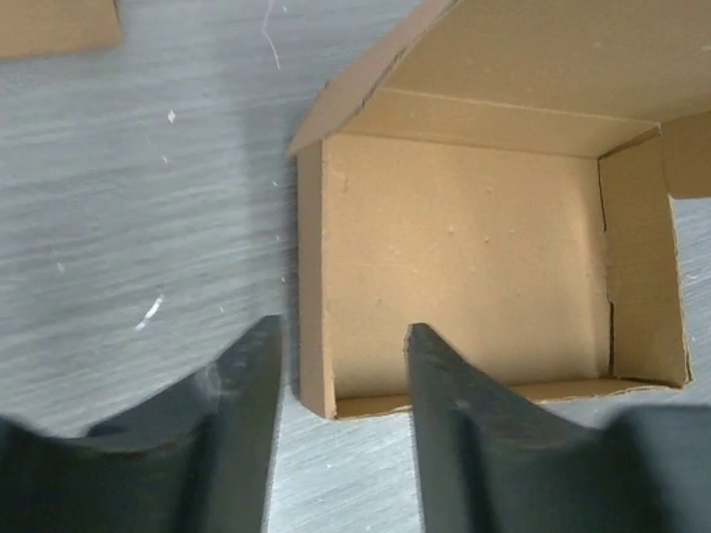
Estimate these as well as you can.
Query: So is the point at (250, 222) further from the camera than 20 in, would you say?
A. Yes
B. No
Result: B. No
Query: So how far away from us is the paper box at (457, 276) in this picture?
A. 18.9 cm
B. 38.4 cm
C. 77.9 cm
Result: B. 38.4 cm
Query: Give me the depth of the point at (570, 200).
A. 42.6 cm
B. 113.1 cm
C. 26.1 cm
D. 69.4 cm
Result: A. 42.6 cm
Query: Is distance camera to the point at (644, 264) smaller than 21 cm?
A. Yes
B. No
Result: B. No
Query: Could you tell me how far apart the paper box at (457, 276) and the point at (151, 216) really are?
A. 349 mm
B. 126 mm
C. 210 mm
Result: C. 210 mm
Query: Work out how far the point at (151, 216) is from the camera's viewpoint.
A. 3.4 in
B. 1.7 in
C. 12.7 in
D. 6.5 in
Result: C. 12.7 in
